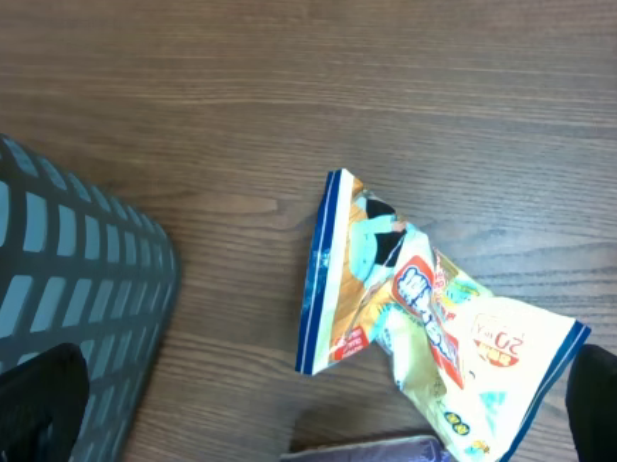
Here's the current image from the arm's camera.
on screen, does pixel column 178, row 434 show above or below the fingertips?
below
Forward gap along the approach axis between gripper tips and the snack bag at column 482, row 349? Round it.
about 7 inches
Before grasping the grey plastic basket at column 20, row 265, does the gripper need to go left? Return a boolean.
true
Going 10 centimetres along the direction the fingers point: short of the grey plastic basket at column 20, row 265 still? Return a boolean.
false
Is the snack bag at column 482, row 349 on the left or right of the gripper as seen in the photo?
right
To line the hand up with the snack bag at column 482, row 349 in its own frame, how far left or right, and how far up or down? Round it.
4 inches to the right, then 6 inches down
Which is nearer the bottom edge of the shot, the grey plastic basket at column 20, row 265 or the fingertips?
the fingertips
